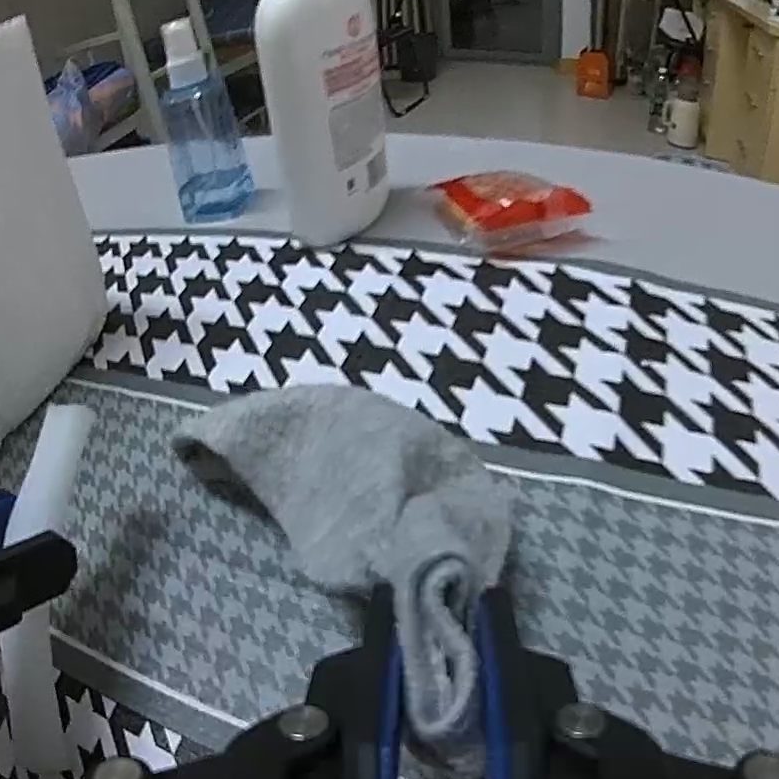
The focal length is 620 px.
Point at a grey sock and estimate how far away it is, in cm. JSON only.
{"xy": [358, 476], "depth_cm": 16.5}
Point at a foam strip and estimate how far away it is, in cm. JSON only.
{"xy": [48, 466], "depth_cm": 15.2}
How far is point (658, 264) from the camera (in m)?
0.279
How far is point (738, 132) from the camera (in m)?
1.541
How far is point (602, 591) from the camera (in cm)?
16.7
